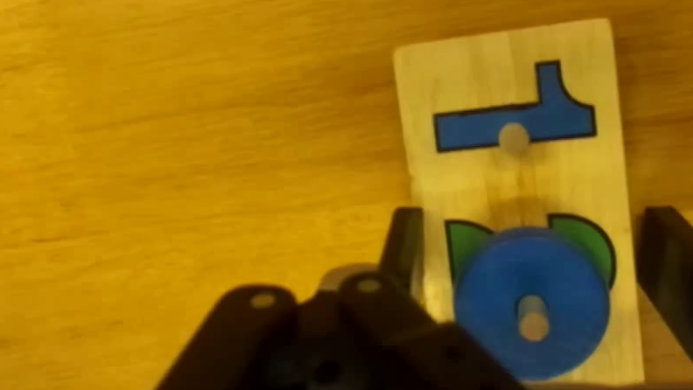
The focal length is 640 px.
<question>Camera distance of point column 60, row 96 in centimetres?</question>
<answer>19.6cm</answer>
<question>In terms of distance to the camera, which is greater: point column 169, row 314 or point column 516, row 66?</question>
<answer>point column 169, row 314</answer>
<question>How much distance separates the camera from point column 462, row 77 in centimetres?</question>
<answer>15.3cm</answer>
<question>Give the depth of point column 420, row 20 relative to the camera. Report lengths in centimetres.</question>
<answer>16.6cm</answer>
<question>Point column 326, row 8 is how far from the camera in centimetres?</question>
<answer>17.2cm</answer>
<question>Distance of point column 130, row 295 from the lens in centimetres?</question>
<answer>20.3cm</answer>
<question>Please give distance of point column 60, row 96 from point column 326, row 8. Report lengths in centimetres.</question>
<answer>8.3cm</answer>
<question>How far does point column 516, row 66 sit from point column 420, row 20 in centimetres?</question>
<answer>3.1cm</answer>
